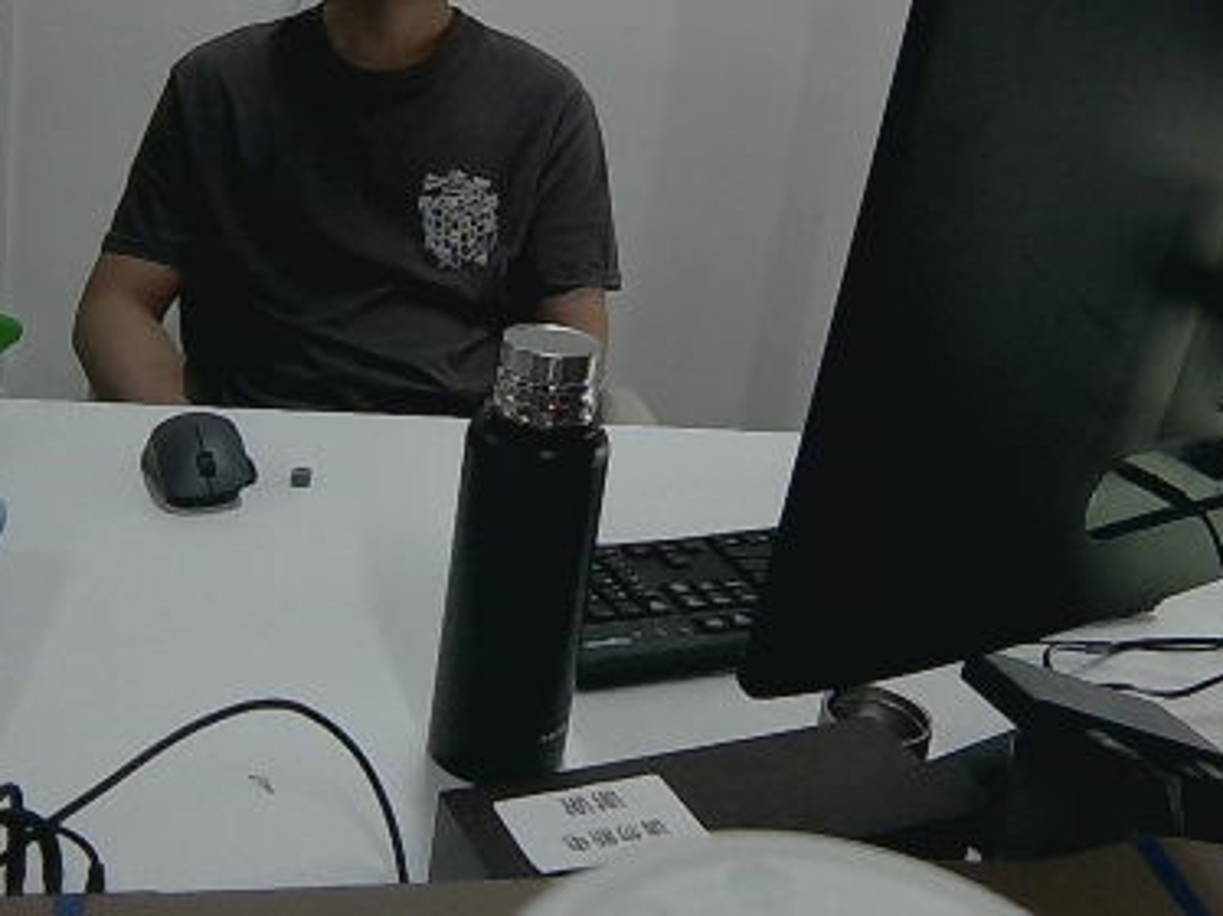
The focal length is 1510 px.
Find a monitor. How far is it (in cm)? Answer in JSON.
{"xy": [1162, 171], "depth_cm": 62.1}
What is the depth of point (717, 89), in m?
2.488
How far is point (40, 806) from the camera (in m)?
0.691
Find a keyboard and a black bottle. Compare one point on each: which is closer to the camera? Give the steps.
Keyboard: pixel (668, 600), depth: about 92.7 cm
Black bottle: pixel (537, 443), depth: about 70.9 cm
Comparison: 70.9 < 92.7
Closer: black bottle
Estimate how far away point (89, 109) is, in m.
2.259
